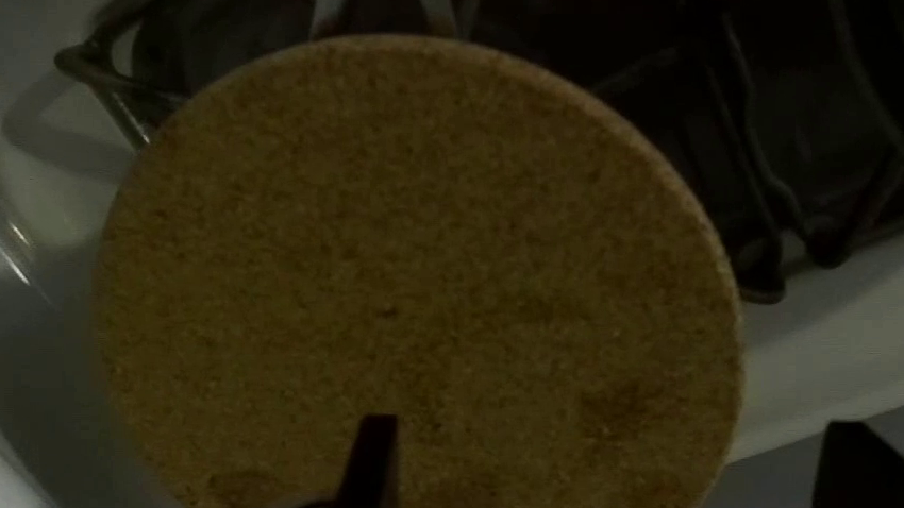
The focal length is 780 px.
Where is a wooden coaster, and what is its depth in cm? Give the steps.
Location: (409, 243)
Edge pixels: (106, 235), (742, 378)
Apparent size = sqrt((742 - 106)**2 + (378 - 235)**2) = 652 px
Real size ~ 17.4 cm
Depth = focal length * real size / apparent size = 780 * 17.4 / 652 = 20.8 cm
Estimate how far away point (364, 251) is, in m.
0.203
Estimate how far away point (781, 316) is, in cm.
31.8
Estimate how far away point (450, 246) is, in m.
0.198
